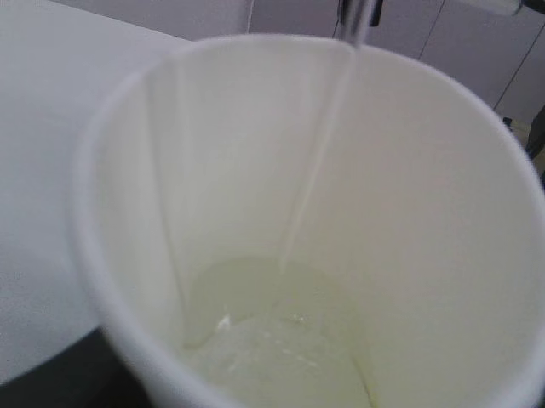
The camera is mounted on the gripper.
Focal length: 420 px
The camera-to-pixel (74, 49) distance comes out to 0.4 meters.
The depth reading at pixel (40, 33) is 0.5 meters.
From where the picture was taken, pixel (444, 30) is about 1.7 meters away.
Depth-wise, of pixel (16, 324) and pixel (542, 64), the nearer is pixel (16, 324).
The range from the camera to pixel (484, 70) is 1.8 meters.
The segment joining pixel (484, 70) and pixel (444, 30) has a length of 0.3 meters.
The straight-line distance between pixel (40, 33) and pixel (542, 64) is 2.0 meters.
